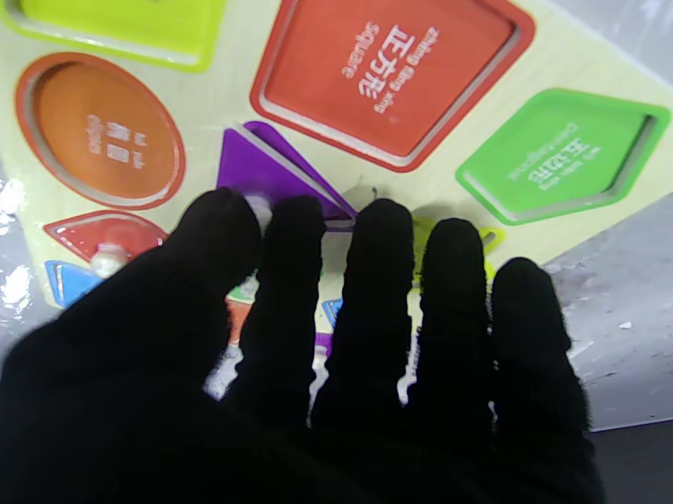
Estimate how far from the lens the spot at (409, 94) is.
9.3 centimetres.
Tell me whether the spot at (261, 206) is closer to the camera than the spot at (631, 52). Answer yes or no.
No.
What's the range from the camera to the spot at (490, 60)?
8.5 centimetres.
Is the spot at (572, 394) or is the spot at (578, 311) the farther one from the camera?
The spot at (578, 311).
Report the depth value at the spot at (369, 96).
9.3 centimetres.
